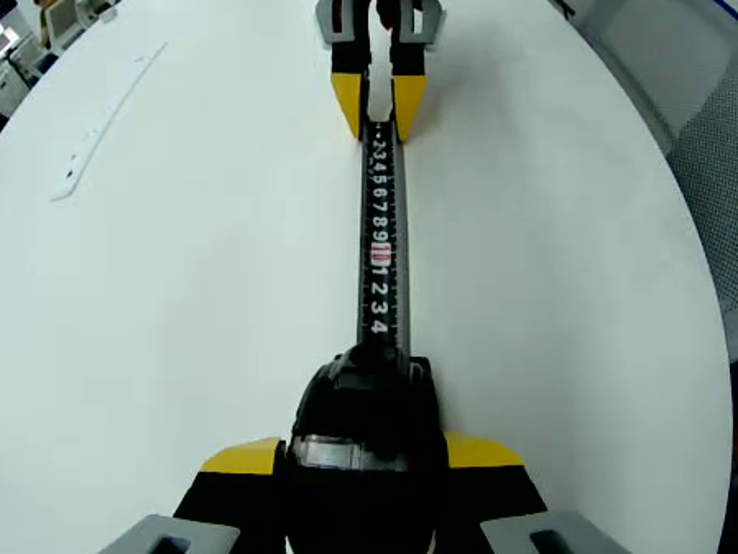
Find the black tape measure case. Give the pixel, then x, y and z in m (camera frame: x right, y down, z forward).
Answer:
(359,461), at (-0.003, 0.048, 0.082)

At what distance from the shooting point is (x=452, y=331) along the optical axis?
17.9 centimetres

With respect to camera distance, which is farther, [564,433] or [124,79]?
[124,79]

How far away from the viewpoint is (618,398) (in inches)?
5.95

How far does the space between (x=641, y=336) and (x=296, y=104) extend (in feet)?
1.02

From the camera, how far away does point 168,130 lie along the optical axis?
278 millimetres

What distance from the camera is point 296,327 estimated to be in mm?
188

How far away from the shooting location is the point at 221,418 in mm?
170

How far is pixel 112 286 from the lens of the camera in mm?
213

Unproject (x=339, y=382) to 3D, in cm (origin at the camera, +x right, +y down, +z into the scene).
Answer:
(-0.9, 3.1, 9.9)

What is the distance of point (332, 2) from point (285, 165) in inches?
4.85

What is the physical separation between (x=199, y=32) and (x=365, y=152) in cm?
40.7

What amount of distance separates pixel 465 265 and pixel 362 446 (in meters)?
0.13

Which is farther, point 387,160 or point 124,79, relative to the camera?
point 124,79

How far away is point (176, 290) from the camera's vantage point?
0.674 feet

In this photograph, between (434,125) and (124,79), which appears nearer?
(434,125)

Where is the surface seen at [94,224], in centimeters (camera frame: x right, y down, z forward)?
(-25.0, -4.6, 24.2)

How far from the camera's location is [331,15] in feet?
0.60
